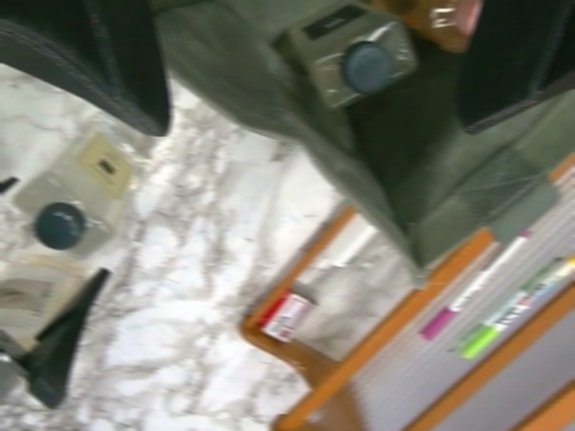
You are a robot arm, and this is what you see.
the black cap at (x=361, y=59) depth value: 0.325 meters
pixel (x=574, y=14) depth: 0.085 meters
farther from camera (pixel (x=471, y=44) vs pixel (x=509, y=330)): pixel (x=509, y=330)
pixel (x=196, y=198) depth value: 0.562 meters
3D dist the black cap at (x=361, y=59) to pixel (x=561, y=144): 0.139 meters
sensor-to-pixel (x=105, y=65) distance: 0.098 meters
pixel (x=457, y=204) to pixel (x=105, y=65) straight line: 0.215 meters
